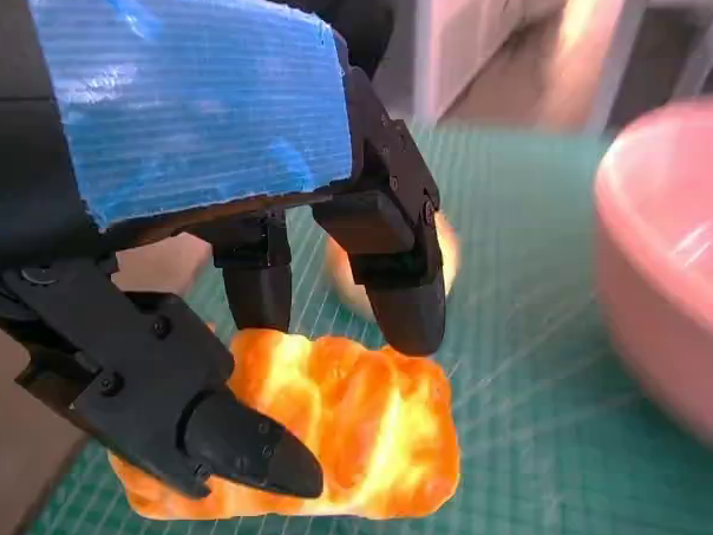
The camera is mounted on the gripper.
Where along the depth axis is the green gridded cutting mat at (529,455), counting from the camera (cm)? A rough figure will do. It's roughly 21 cm from the lens.
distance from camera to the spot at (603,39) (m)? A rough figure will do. Close to 2.49 m.
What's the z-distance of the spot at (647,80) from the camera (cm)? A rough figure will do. I'd say 131 cm.
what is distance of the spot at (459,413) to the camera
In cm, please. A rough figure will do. Roughly 22 cm from the viewpoint.
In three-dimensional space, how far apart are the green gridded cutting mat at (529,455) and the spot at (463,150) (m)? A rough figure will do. About 0.27 m.
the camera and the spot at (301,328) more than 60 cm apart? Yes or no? No
